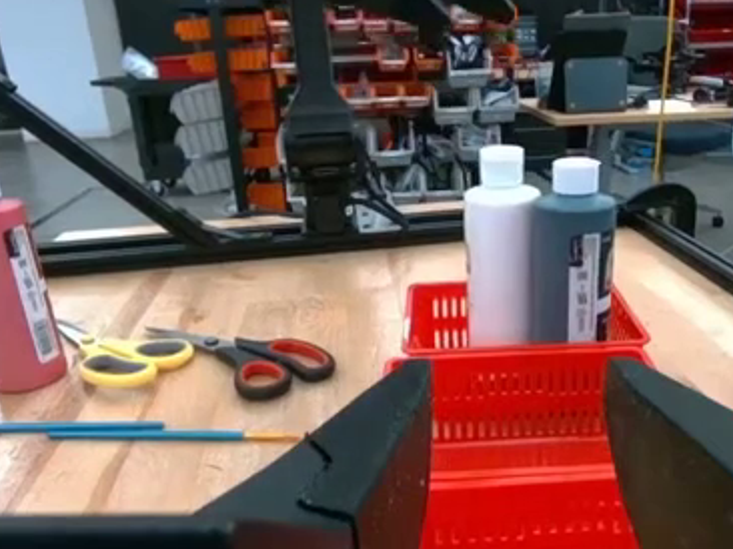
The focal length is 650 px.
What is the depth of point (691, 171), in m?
3.885
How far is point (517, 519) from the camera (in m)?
0.279
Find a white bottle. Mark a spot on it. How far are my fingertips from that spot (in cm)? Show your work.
Where the fingertips would meet: pixel (517, 382), depth ≈ 10.9 cm
White bottle: pixel (497, 201), depth ≈ 38.5 cm
Forward = object depth - fingertip depth = 38.5 - 10.9 = 27.6 cm
Right of the fingertips ≈ 1.5 cm
Down from the fingertips ≈ -6.1 cm
Total distance = √(forward² + right² + down²) = √(27.6² + 1.5² + (-6.1)²) = 28.3 cm
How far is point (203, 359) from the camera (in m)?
0.509
